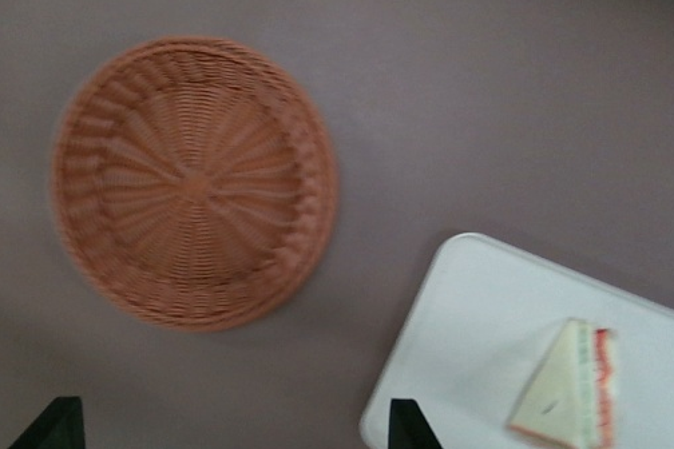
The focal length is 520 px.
- How far must I push the gripper forward so the fingertips line up with the basket at (195, 185) in mm? Tell me briefly. Write unknown for anything that's not in the picture.
- Something like 412 mm.
